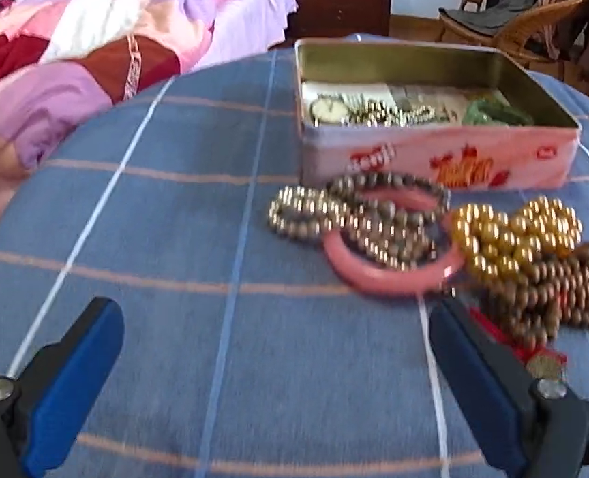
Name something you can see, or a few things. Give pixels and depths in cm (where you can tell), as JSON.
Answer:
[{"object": "green bangle", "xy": [496, 114]}, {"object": "open pink tin", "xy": [435, 161], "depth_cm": 23.8}, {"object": "patchwork quilt", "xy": [46, 65], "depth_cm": 50.7}, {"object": "pink bangle", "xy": [389, 280]}, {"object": "watch", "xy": [330, 111], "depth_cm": 30.5}, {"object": "silver bead chain", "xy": [394, 114]}]

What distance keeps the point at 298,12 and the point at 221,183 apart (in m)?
2.019

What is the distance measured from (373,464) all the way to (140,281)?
0.456 feet

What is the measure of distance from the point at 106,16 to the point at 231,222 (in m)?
0.741

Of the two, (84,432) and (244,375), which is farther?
(244,375)

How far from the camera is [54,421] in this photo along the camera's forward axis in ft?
0.227

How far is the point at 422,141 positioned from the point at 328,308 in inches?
4.36

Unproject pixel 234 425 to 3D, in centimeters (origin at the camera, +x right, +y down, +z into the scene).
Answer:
(-2.2, 7.4, 15.2)

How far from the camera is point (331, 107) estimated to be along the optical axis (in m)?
0.307

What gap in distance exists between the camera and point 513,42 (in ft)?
3.229

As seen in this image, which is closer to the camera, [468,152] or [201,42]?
[468,152]

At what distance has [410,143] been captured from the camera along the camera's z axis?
230mm

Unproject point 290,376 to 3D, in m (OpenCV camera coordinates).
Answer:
(-0.001, 0.058, 0.169)

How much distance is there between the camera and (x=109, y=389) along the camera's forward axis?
0.509ft

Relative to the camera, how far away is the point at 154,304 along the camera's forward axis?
0.191 meters

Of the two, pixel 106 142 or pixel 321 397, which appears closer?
pixel 321 397

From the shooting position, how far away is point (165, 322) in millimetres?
185

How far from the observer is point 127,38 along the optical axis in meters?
0.615
